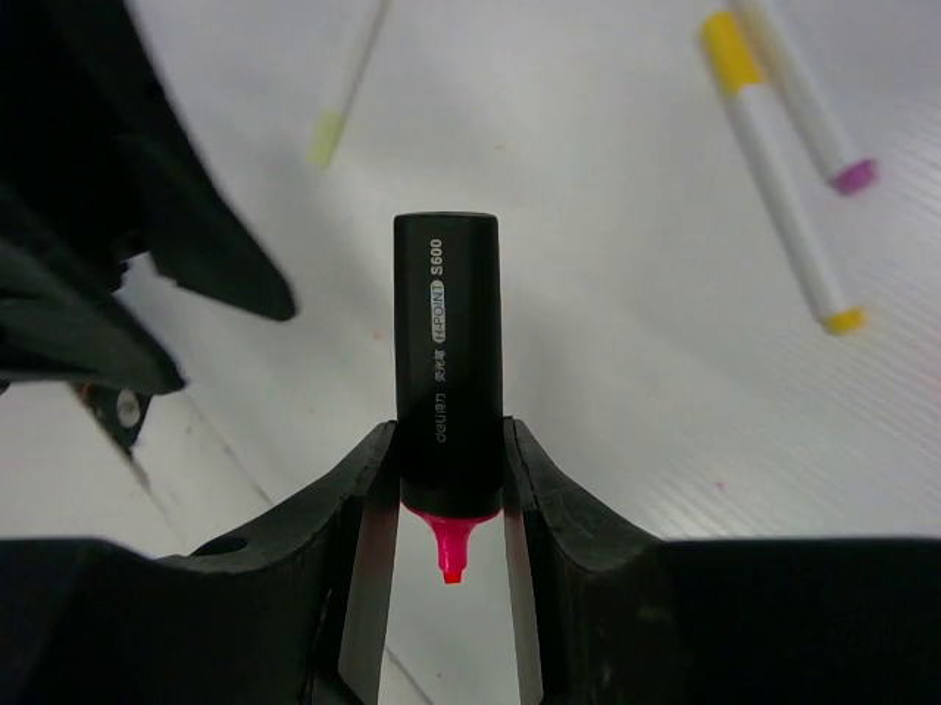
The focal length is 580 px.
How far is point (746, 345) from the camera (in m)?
0.217
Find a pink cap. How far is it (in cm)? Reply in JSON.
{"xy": [452, 532], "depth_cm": 14.2}
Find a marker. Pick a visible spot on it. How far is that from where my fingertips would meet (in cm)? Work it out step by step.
Where the fingertips would meet: pixel (452, 431), depth ≈ 14.9 cm
Marker: pixel (449, 366), depth ≈ 13.3 cm
Ahead = object depth - fingertip depth = 13.3 - 14.9 = -1.6 cm
Right of the fingertips ≈ 0.0 cm
Down from the fingertips ≈ -1.7 cm
Total distance = √(ahead² + right² + down²) = √((-1.6)² + 0.0² + (-1.7)²) = 2.3 cm
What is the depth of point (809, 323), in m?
0.205
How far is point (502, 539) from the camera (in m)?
0.282
